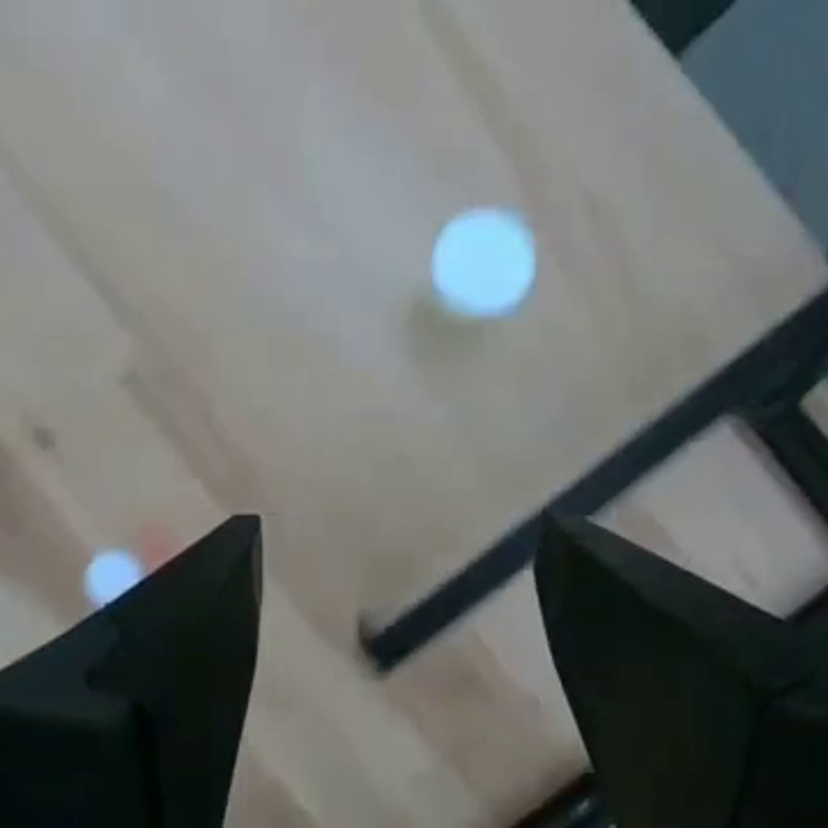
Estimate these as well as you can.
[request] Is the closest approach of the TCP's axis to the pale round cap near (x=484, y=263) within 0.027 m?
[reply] No.
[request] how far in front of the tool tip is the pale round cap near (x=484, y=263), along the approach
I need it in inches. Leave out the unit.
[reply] 3.7
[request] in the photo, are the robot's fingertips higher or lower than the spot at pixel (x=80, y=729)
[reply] Higher.
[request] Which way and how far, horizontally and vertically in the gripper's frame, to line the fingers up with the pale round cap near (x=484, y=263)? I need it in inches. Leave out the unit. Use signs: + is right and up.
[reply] [1.0, 1.1]
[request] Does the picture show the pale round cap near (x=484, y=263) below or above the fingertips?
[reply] Above.
